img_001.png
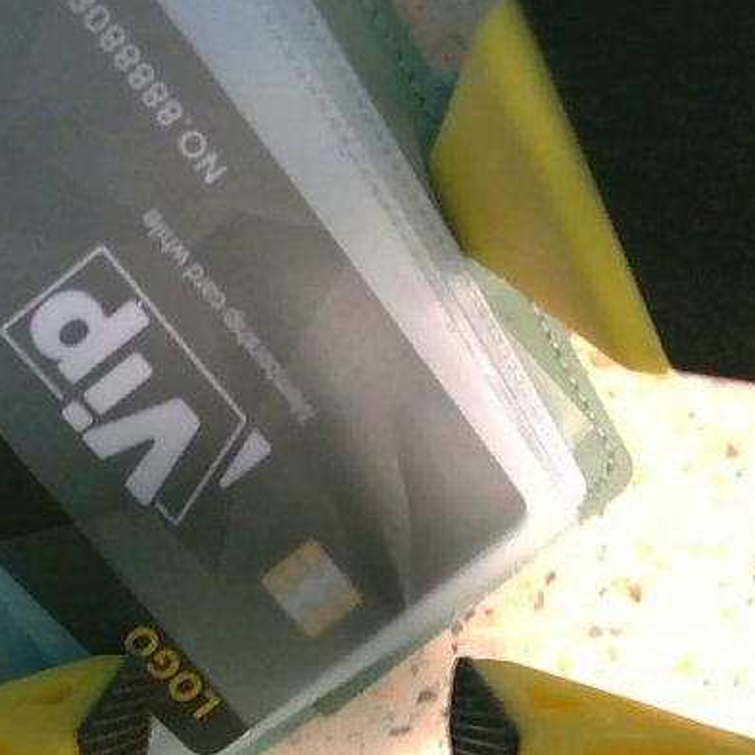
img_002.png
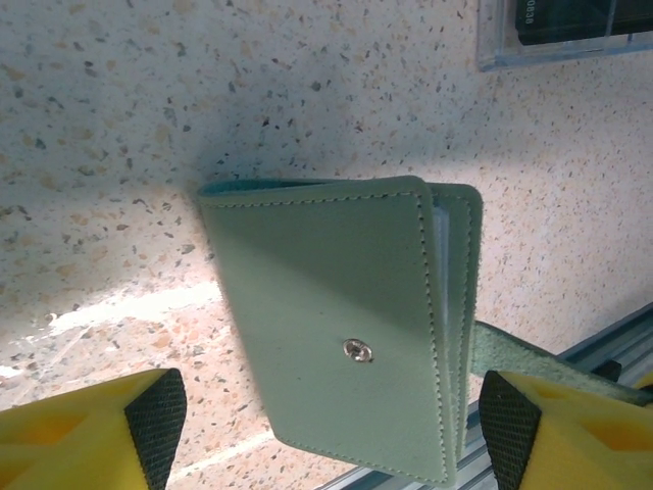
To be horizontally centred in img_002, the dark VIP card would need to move left.
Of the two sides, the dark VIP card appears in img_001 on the left.
